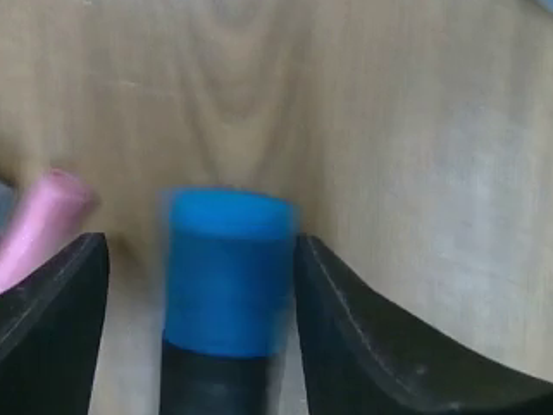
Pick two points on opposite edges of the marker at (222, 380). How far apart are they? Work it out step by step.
True span ~ 2.2 cm
Opposite edges: (160, 377), (267, 383)
Span in the image = sqrt((267 - 160)**2 + (383 - 377)**2) = 107 px
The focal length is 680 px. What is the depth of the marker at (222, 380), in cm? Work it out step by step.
Depth = focal length * true span / span in the image = 680 * 2.2 / 107 = 14.0 cm
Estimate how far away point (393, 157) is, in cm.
14.7
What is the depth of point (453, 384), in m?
0.068
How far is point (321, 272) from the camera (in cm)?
11.7
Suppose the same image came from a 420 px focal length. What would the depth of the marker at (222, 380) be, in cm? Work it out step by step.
Depth = focal length * true span / span in the image = 420 * 2.2 / 107 = 8.6 cm
